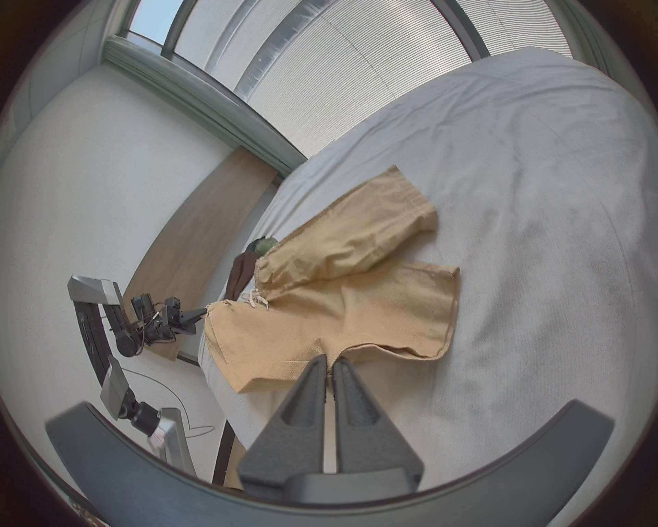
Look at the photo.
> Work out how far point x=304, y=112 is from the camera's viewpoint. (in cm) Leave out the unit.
98.6
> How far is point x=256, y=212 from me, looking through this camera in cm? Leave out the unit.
120.2
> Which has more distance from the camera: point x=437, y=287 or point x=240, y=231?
point x=240, y=231
